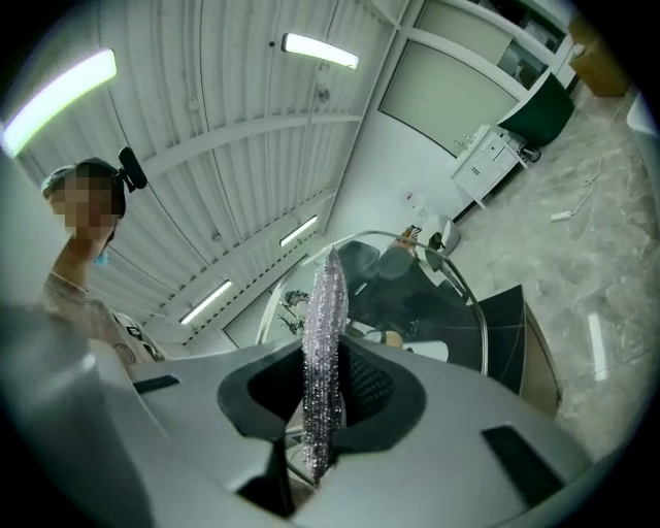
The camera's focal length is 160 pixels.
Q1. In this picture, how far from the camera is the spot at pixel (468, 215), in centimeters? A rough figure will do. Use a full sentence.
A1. In this image, the depth of the spot at pixel (468, 215) is roughly 219 cm.

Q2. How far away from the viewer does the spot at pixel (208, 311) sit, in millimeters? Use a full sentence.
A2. Measured from the camera, the spot at pixel (208, 311) is 3218 mm away.

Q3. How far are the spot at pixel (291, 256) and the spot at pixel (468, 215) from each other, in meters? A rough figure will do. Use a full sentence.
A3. Taking depth into account, the spot at pixel (291, 256) and the spot at pixel (468, 215) are 4.71 m apart.

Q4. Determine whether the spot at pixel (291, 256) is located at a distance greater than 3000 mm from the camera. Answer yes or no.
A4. yes

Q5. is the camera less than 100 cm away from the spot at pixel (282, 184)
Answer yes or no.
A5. no

